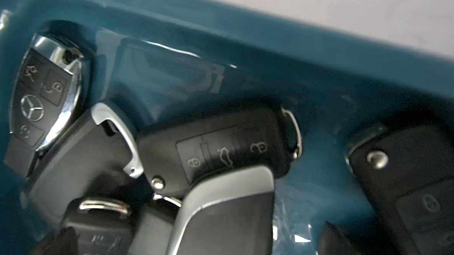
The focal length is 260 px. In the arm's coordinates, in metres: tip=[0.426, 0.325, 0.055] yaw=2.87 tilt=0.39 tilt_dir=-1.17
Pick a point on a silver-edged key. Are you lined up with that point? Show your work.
Silver-edged key: pixel (219, 243)
Where the gripper would land: (200, 237)
Offset right in the image ≈ 0.007 m
Offset up in the image ≈ -0.001 m
Image right, in the arm's axes = (cos(yaw), sin(yaw)) = (cos(2.87), sin(2.87)) = (-0.963, 0.268)
Image up, in the arm's axes = (-sin(yaw), cos(yaw)) = (-0.268, -0.963)
Move = offset right × image right + offset up × image up = 0.007 × (-0.963, 0.268) + (-0.001) × (-0.268, -0.963) = (-0.006, 0.003) m
Goal = tip + move = (0.426, 0.325) + (-0.006, 0.003) = (0.420, 0.328) m
Distance to move = √((-0.006)² + 0.003²) = 0.007 m
Lined up (within 0.02 m)? 0.007 < 0.02, so yes
